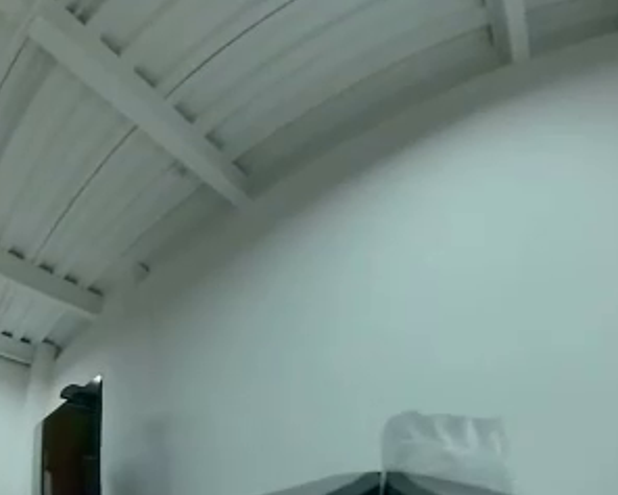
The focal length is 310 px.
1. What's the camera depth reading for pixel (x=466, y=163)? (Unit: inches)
45.3 in
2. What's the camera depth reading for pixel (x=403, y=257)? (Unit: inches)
43.1 in
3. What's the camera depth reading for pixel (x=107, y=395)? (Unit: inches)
78.1 in
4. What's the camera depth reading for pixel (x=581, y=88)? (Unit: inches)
39.8 in
